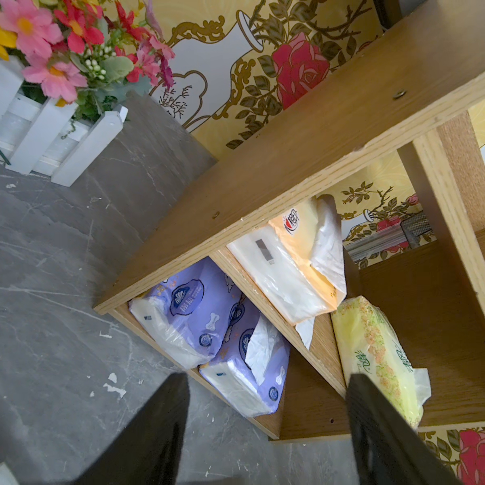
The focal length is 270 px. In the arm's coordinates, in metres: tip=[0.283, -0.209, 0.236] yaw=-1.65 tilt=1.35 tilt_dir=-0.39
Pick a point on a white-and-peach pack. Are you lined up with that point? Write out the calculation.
White-and-peach pack: at (293, 268)
Going straight down, the gripper lands at: (13, 444)
Offset right in the picture ≈ 0.068 m
Offset up in the picture ≈ 0.095 m
Picture right, in the arm's axes = (cos(yaw), sin(yaw)) = (cos(-1.65), sin(-1.65)) = (-0.079, -0.997)
Picture up, in the arm's axes = (-sin(yaw), cos(yaw)) = (0.997, -0.079)
Move = offset right × picture right + offset up × picture up = 0.068 × (-0.079, -0.997) + 0.095 × (0.997, -0.079) = (0.089, -0.075) m
Goal = tip + move = (0.283, -0.209) + (0.089, -0.075) = (0.372, -0.284) m
Distance to move = √(0.089² + (-0.075)²) = 0.116 m
Lined up (within 0.02 m)? 0.116 ≥ 0.02, so no
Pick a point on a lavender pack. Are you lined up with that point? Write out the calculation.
Lavender pack: at (197, 311)
Going straight down, the gripper lands at: (13, 444)
Offset right in the picture ≈ 0.095 m
Offset up in the picture ≈ 0.117 m
Picture right, in the arm's axes = (cos(yaw), sin(yaw)) = (cos(-1.65), sin(-1.65)) = (-0.079, -0.997)
Picture up, in the arm's axes = (-sin(yaw), cos(yaw)) = (0.997, -0.079)
Move = offset right × picture right + offset up × picture up = 0.095 × (-0.079, -0.997) + 0.117 × (0.997, -0.079) = (0.109, -0.104) m
Goal = tip + move = (0.283, -0.209) + (0.109, -0.104) = (0.392, -0.313) m
Distance to move = √(0.109² + (-0.104)²) = 0.151 m
Lined up (within 0.02 m)? 0.151 ≥ 0.02, so no
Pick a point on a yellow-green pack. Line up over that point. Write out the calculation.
Yellow-green pack: at (377, 361)
Going straight down, the gripper lands at: (13, 444)
Offset right in the picture ≈ 0.212 m
Offset up in the picture ≈ 0.066 m
Picture right, in the arm's axes = (cos(yaw), sin(yaw)) = (cos(-1.65), sin(-1.65)) = (-0.079, -0.997)
Picture up, in the arm's axes = (-sin(yaw), cos(yaw)) = (0.997, -0.079)
Move = offset right × picture right + offset up × picture up = 0.212 × (-0.079, -0.997) + 0.066 × (0.997, -0.079) = (0.049, -0.217) m
Goal = tip + move = (0.283, -0.209) + (0.049, -0.217) = (0.332, -0.426) m
Distance to move = √(0.049² + (-0.217)²) = 0.222 m
Lined up before the move (within 0.02 m)? 0.222 ≥ 0.02, so no
